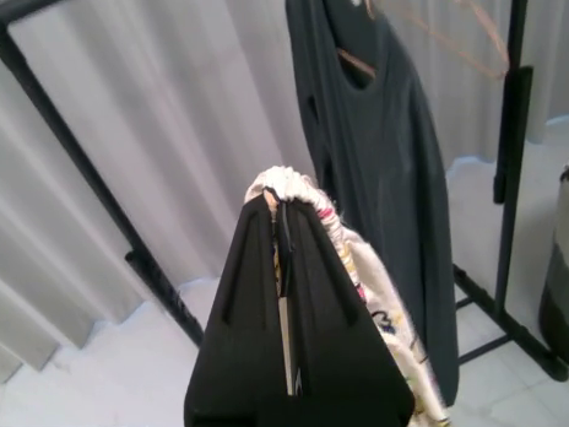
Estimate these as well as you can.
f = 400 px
dist point [91, 302] to point [236, 145]?
Options: 1.146 meters | 2.321 meters | 1.631 meters | 0.805 meters
Answer: 0.805 meters
Which one is deeper in the image, point [516, 317] or point [91, 302]?
Options: point [91, 302] | point [516, 317]
Answer: point [91, 302]
Find the distance between point [184, 117] and the camera.
Options: 1.175 meters | 1.859 meters
Answer: 1.175 meters
How far does the camera sit from point [236, 145]?
Options: 1.296 meters | 5.685 meters | 2.714 meters
Answer: 1.296 meters
What's the distance to point [568, 60] from the camera position?
Options: 1.523 meters | 0.306 meters | 0.892 meters | 0.523 meters
Answer: 1.523 meters
How far off is point [568, 60] from point [184, 117]?
Options: 2.562 meters | 1.361 meters
Answer: 1.361 meters
